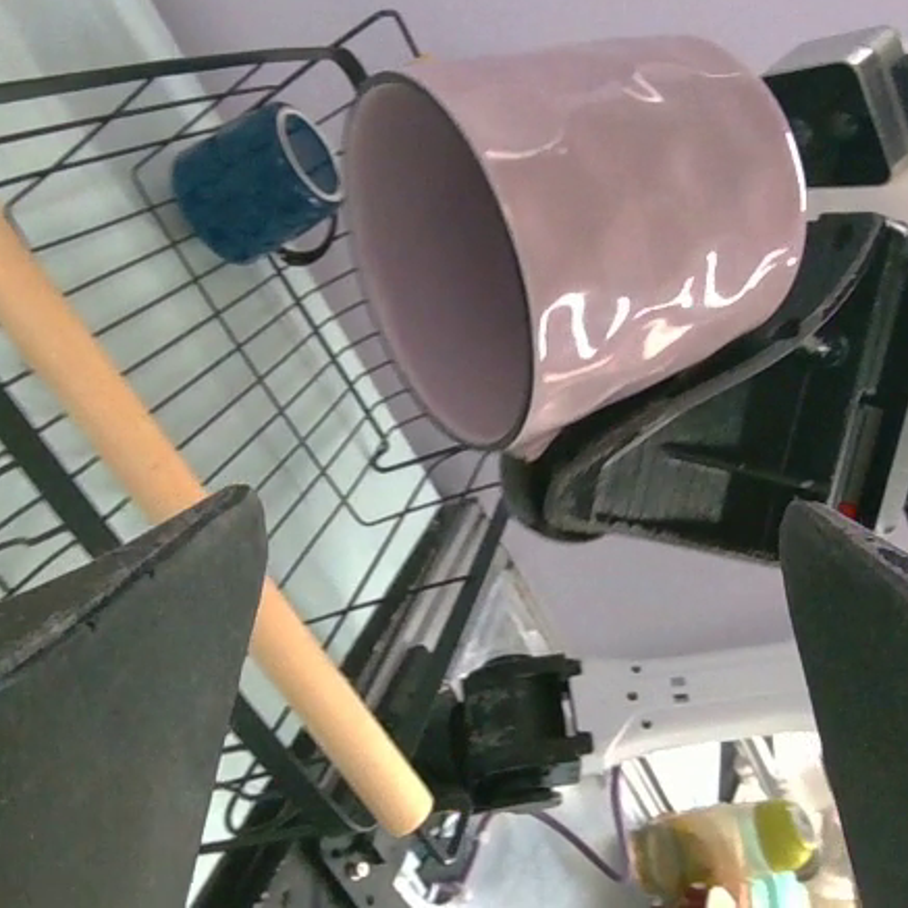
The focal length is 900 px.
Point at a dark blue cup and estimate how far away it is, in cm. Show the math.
Location: (256, 175)
Edge pixels: (192, 224), (325, 140)
Apparent size = √((325 - 192)² + (224 - 140)²) = 157 px
Actual size ≈ 10.9 cm
Depth = focal length · actual size / apparent size = 900 · 10.9 / 157 = 62.5 cm
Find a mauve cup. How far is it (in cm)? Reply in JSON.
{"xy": [576, 181], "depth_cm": 17.7}
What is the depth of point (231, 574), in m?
0.133
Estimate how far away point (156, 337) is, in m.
0.555
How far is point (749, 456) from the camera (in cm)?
24.7
